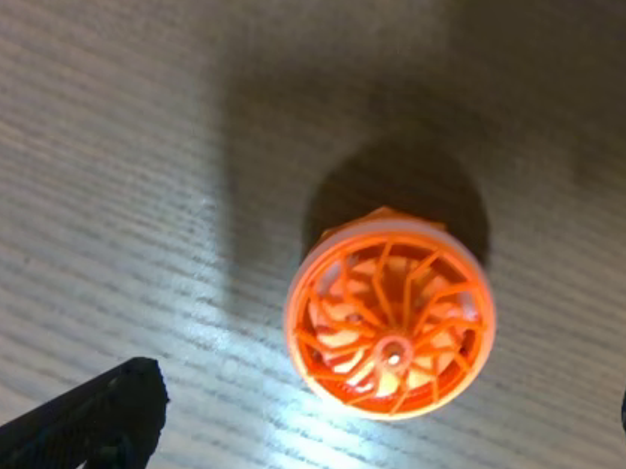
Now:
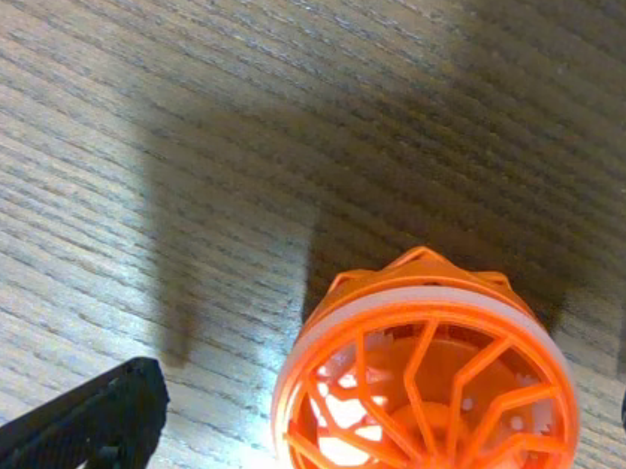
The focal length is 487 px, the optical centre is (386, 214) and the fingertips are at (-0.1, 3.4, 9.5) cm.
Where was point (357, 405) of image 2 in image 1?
[344, 306]
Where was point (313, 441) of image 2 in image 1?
[313, 334]
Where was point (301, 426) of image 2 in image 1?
[304, 324]
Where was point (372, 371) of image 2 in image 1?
[353, 283]
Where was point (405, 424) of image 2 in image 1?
[376, 314]
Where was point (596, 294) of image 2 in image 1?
[509, 237]
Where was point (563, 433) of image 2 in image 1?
[483, 317]
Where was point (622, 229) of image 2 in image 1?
[522, 189]
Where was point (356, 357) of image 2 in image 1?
[341, 272]
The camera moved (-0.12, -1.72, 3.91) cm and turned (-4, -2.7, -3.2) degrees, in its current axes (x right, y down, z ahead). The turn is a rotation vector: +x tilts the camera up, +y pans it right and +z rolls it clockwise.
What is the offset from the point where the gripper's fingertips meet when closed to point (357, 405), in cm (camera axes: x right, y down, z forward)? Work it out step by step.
Match in image 1: (344, 306)
Lens distortion: small
With the camera's turn undone = (344, 306) rotated by (4, 2.7, 3.2) degrees = (363, 269)
Parallax in y = 269 − 405 = -136 px
Pixels from centre = 269 − 214 = 55 px
Depth = (focal length × move down − pixels from centre × move ahead) / parallax = (487 × (-1.72) − 55 × 3.91) / (-136) = (-837.64 − 215.05) / (-136) = -1052.69 / (-136) = 7.7 cm
Right of the camera = (x − centre x) × depth / focal length = (357 − 386) × 7.7 / 487 = -0.5 cm
Down from the camera = (y − centre y) × depth / focal length = (405 − 214) × 7.7 / 487 = 3.0 cm
From the fingertips = (right, down, depth) − fingertips = (-0.5, 3.0, 7.7) − (-0.1, 3.4, 9.5) = (-0.4, -0.4, -1.8) cm
Between the fingers? maybe
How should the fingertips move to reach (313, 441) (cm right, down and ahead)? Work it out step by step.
Match in image 1: (313, 334)
Lens distortion: small
With the camera's turn undone = (313, 334) rotated by (4, 2.7, 3.2) degrees = (332, 294)
Parallax in y = 294 − 441 = -147 px
Pixels from centre = 294 − 214 = 80 px
Depth = (focal length × move down − pixels from centre × move ahead) / parallax = (487 × (-1.72) − 80 × 3.91) / (-147) = (-837.64 − 312.8) / (-147) = -1150.44 / (-147) = 7.8 cm
Right of the camera = (x − centre x) × depth / focal length = (313 − 386) × 7.8 / 487 = -1.2 cm
Down from the camera = (y − centre y) × depth / focal length = (441 − 214) × 7.8 / 487 = 3.6 cm
From the fingertips = (right, down, depth) − fingertips = (-1.2, 3.6, 7.8) − (-0.1, 3.4, 9.5) = (-1.1, 0.2, -1.7) cm
Between the fingers? yes
